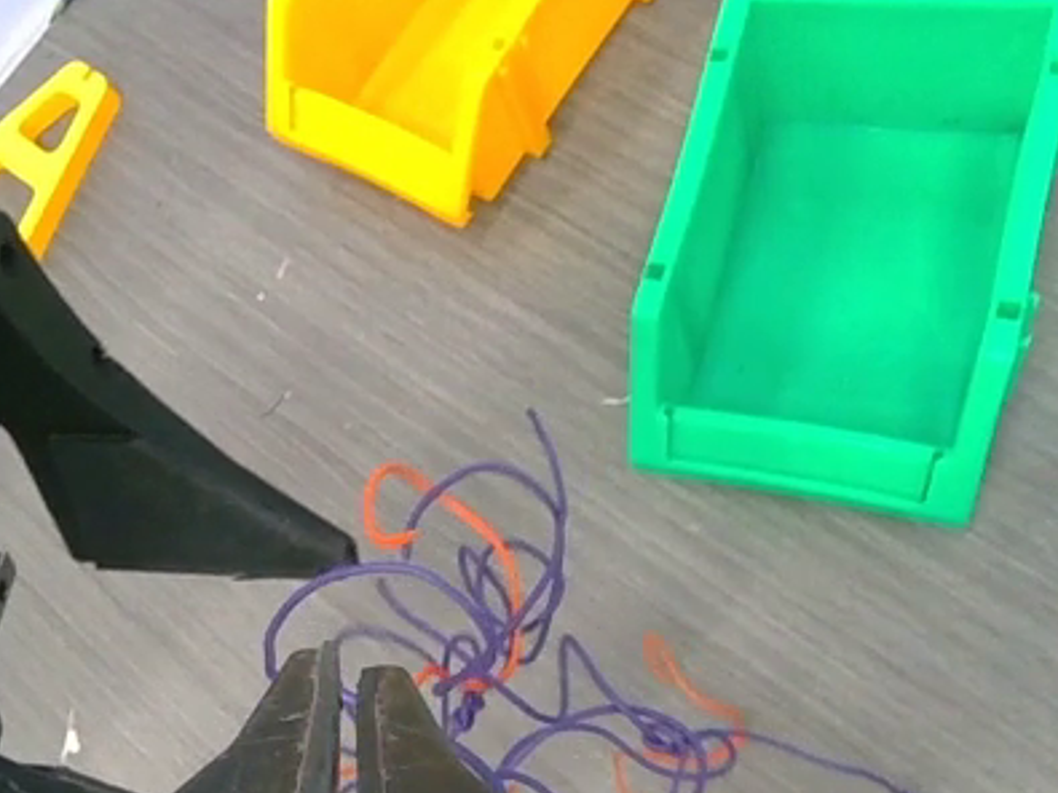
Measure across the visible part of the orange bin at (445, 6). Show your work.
Actual span ~ 14.3 cm
Edge pixels: (266, 62), (585, 62)
Apparent span = 585 - 266 = 319 px
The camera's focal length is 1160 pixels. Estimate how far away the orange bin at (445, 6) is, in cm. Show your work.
Distance from the camera = focal length * actual span / apparent span = 1160 * 14.3 / 319 = 52.0 cm
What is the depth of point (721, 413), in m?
0.421
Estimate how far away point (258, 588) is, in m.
0.519
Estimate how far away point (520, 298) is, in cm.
51.3
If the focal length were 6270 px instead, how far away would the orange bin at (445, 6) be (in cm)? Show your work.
Distance from the camera = focal length * actual span / apparent span = 6270 * 14.3 / 319 = 281.1 cm
